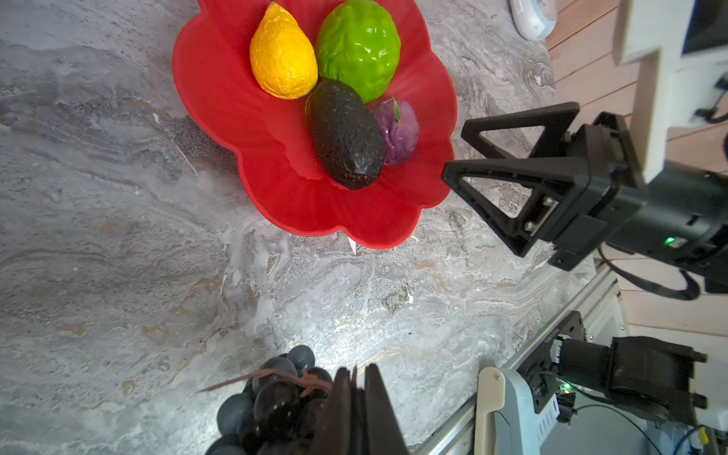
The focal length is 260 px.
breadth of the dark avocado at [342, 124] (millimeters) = 56
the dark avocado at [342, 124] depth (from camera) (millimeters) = 208
